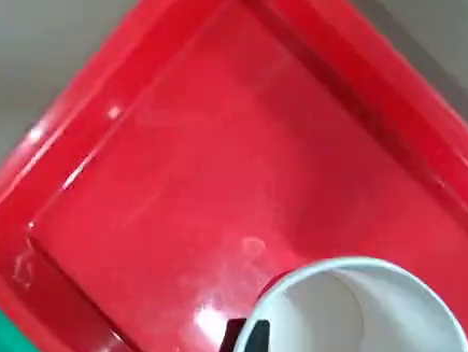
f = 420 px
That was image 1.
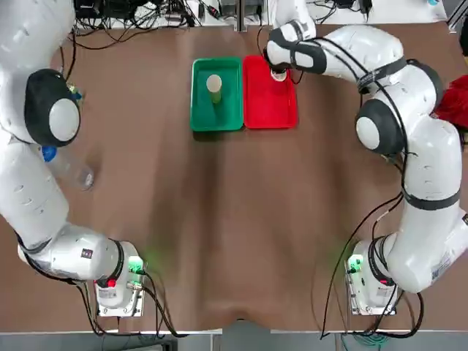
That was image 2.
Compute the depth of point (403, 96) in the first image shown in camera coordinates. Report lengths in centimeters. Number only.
19.9
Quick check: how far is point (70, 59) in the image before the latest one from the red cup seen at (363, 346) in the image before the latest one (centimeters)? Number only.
23.4
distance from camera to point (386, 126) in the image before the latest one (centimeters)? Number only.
22.8
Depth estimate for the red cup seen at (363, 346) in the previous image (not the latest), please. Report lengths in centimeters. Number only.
18.0
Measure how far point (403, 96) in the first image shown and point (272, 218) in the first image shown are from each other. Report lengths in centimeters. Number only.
10.1
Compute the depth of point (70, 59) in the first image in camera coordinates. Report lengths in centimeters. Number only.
26.9
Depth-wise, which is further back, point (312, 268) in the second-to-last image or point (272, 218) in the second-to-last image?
point (272, 218) in the second-to-last image
